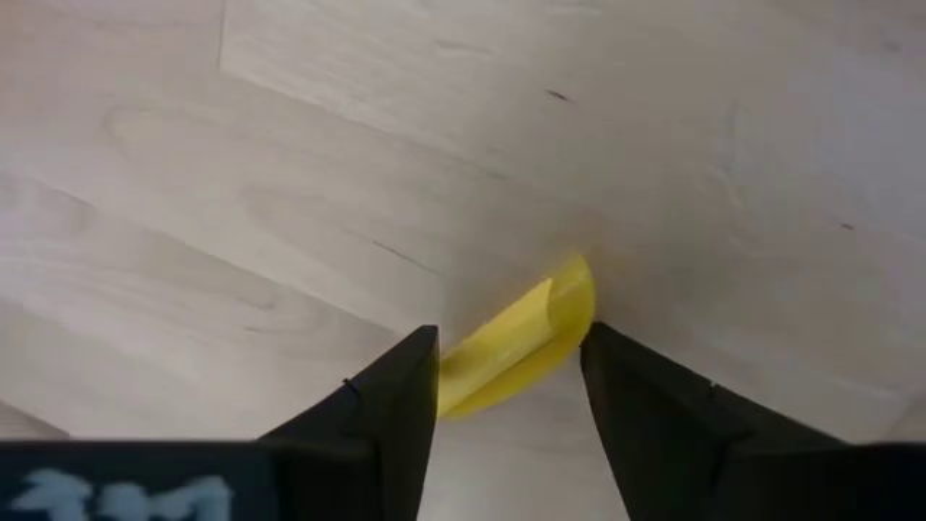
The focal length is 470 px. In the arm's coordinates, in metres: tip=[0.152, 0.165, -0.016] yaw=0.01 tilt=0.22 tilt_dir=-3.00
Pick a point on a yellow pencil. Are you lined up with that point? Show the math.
Yellow pencil: at (517, 336)
Going straight down, the gripper lands at: (510, 342)
Offset right in the image ≈ 0.003 m
Offset up in the image ≈ 0.007 m
Image right, in the arm's axes = (cos(yaw), sin(yaw)) = (cos(0.01), sin(0.01)) = (1.000, 0.010)
Image up, in the arm's axes = (-sin(yaw), cos(yaw)) = (-0.010, 1.000)
Move = offset right × image right + offset up × image up = 0.003 × (1.000, 0.010) + 0.007 × (-0.010, 1.000) = (0.003, 0.007) m
New position = tip + move = (0.152, 0.165) + (0.003, 0.007) = (0.155, 0.172) m
Distance to move = √(0.003² + 0.007²) = 0.008 m
Lined up (within 0.02 m)? 0.008 < 0.02, so yes
